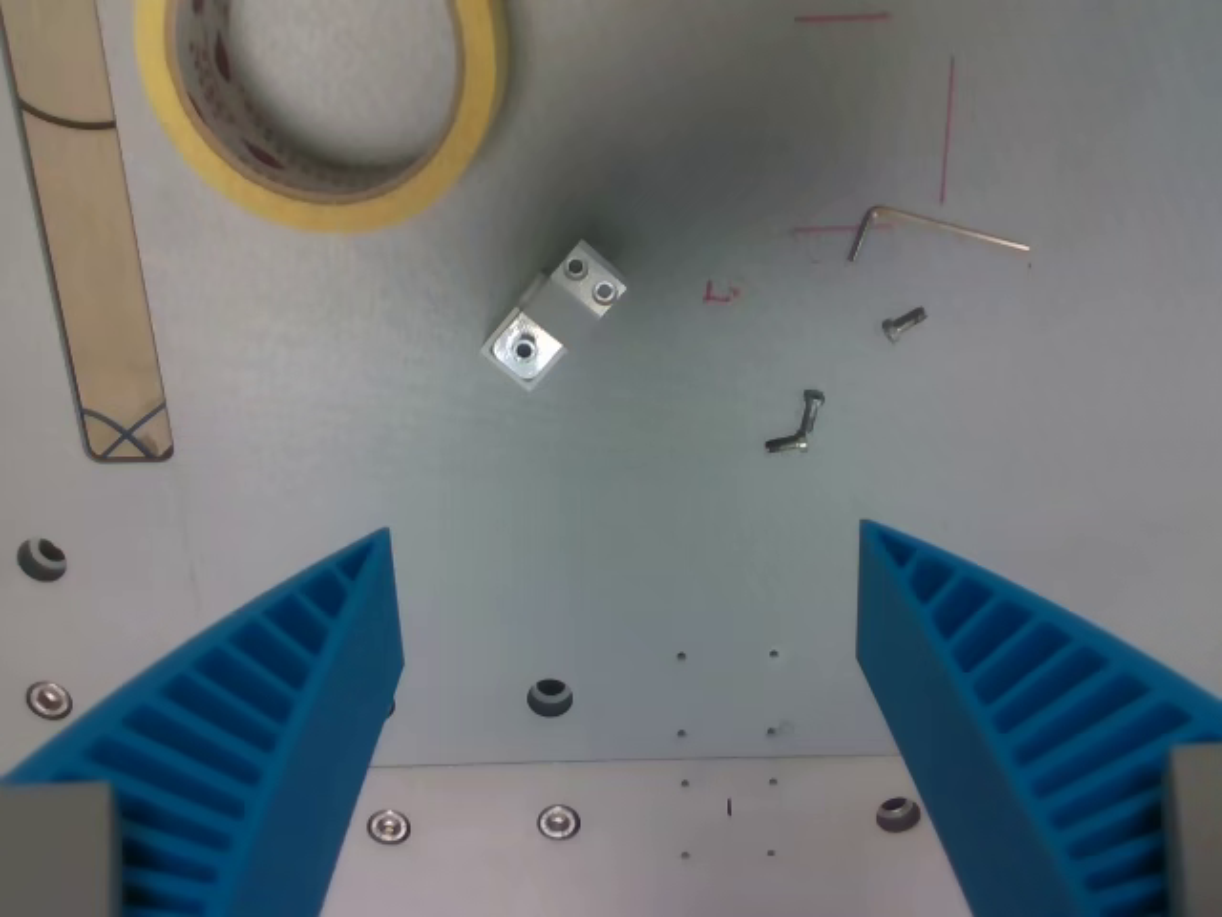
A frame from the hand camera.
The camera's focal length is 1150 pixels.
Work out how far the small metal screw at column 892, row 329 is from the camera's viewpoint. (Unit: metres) approx. 0.398 metres
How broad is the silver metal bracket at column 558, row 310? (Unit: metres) approx. 0.024 metres
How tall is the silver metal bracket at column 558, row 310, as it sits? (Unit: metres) approx. 0.031 metres
